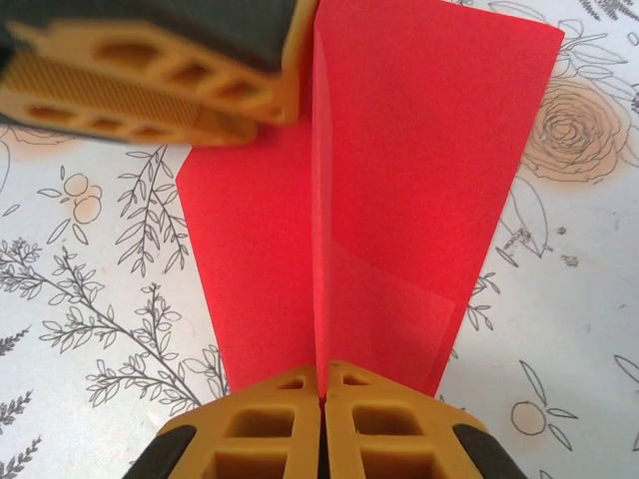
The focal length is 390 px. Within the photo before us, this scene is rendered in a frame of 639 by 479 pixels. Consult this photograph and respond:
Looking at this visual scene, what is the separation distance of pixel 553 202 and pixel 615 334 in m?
0.040

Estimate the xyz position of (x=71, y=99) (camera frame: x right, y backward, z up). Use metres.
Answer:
(-0.052, -0.081, 0.029)

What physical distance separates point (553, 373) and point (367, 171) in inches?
2.97

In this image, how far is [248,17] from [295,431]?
67 mm

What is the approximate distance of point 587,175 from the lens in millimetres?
120

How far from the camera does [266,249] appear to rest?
11.7cm

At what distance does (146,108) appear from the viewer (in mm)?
93

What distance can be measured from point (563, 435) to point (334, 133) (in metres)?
0.104

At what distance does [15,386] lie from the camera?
109 millimetres

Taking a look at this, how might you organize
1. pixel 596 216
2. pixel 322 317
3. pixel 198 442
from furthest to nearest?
1. pixel 596 216
2. pixel 322 317
3. pixel 198 442

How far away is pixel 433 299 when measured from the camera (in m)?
0.110

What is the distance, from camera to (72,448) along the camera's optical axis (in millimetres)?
103

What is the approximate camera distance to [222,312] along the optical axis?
0.370 feet

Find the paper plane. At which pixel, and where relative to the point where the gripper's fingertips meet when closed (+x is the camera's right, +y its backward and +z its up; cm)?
(419, 150), offset (3.0, -2.9, 6.2)

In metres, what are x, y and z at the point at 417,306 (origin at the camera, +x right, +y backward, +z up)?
(0.027, -0.109, -0.019)

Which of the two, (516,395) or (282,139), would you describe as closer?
(516,395)

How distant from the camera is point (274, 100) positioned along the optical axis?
86 mm

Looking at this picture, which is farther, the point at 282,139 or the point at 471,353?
the point at 282,139
